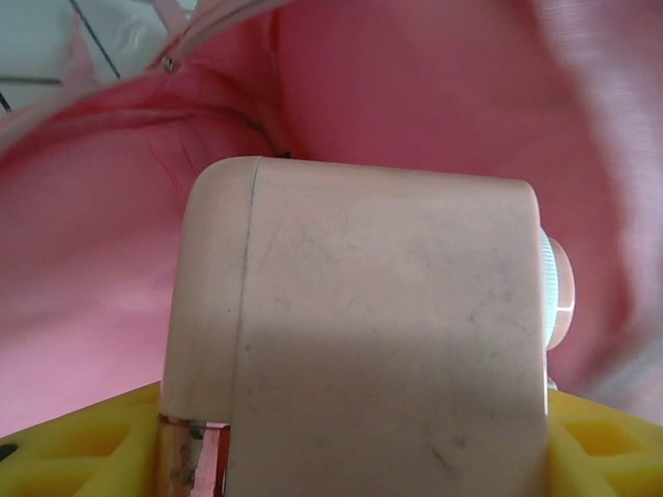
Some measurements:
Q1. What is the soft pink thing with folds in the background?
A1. It is a piece of pink fabric, possibly part of a bag.

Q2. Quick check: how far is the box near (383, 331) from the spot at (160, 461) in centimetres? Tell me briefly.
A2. Approximately 3.8 cm.

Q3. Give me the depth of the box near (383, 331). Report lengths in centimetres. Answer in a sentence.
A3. I'd say 6.2 cm.

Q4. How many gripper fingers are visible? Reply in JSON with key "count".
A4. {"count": 2}

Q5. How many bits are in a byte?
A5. Eight bits

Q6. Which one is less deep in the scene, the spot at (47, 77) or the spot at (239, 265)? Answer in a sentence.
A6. It's the spot at (239, 265).

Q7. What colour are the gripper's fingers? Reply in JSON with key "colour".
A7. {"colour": "yellow"}

